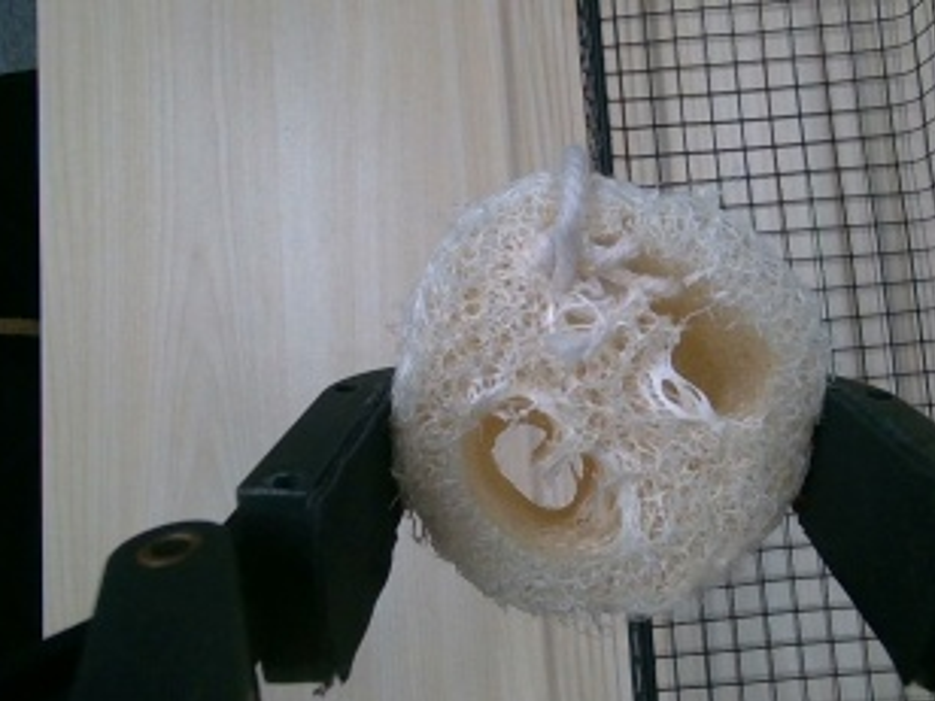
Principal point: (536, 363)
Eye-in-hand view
x, y, z in cm of the loofah relative to the camera (x right, y down, z forward)?

0.9, 0.2, 8.3

